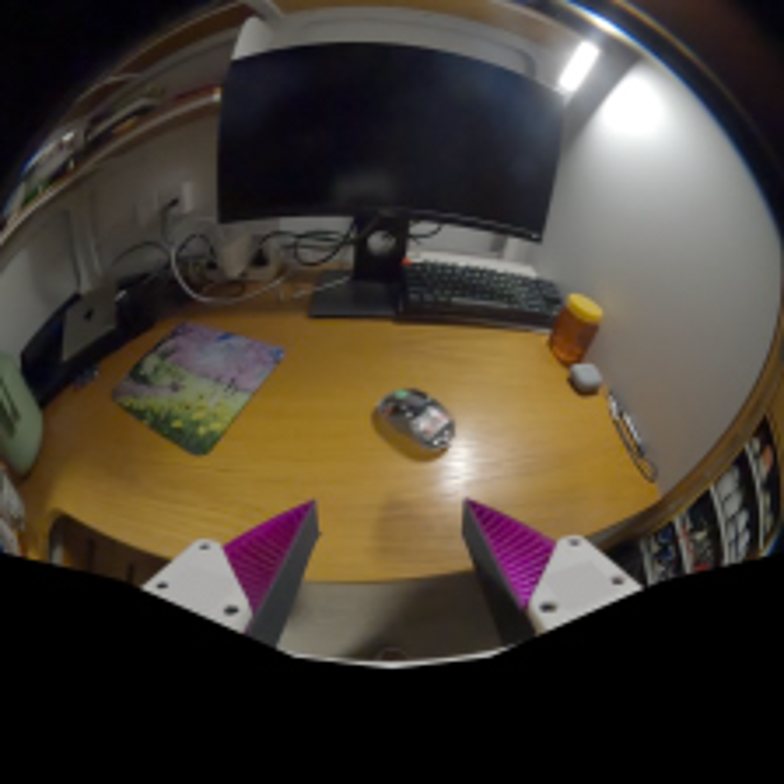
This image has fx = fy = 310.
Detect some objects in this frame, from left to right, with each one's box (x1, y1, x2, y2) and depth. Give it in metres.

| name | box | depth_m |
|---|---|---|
| floral mouse pad | [112, 322, 284, 455] | 0.374 |
| computer mouse | [374, 388, 455, 452] | 0.352 |
| black keyboard | [399, 262, 564, 329] | 0.515 |
| orange pill bottle | [550, 294, 602, 364] | 0.458 |

